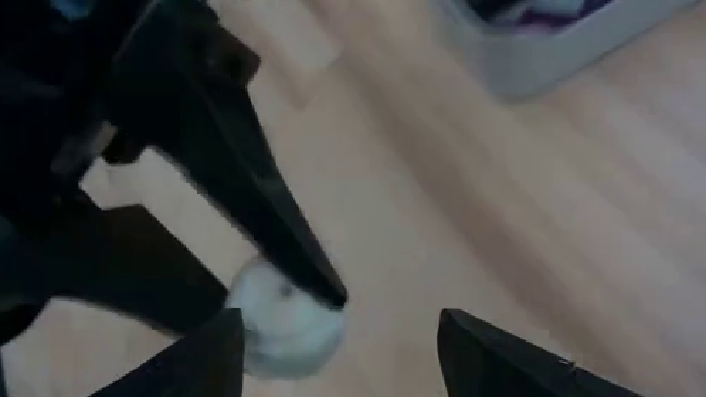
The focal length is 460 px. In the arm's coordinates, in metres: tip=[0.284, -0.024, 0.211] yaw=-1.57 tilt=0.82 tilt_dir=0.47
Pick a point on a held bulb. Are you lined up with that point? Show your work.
Held bulb: pixel (287, 323)
Going straight down, the gripper lands at: (469, 384)
Gap right in the image ≈ -0.015 m
Gap up in the image ≈ 0.001 m
Image right, in the arm's axes = (cos(yaw), sin(yaw)) = (cos(-1.57), sin(-1.57)) = (0.001, -1.000)
Image up, in the arm's axes = (-sin(yaw), cos(yaw)) = (1.000, 0.001)
Move = gap right · image right + gap up · image up = -0.015 · (0.001, -1.000) + 0.001 · (1.000, 0.001) = (0.001, 0.015) m
Goal = tip + move = (0.284, -0.024) + (0.001, 0.015) = (0.285, -0.009) m
Distance to move = √(0.001² + 0.015²) = 0.015 m
Lined up (within 0.02 m)? 0.015 < 0.02, so yes
